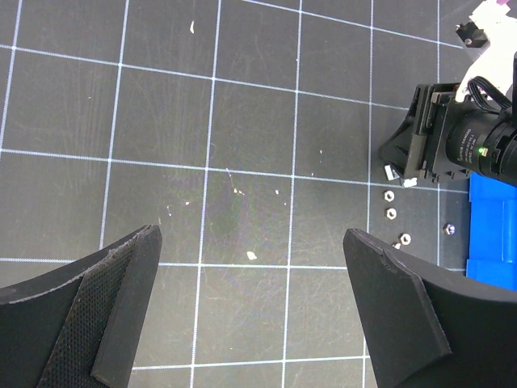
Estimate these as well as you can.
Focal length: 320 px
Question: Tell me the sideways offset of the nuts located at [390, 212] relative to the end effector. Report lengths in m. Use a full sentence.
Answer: I need to move sideways to line up with the nuts located at [390, 212], and the move is 0.175 m to the right.

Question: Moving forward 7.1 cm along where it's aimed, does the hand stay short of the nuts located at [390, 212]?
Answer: yes

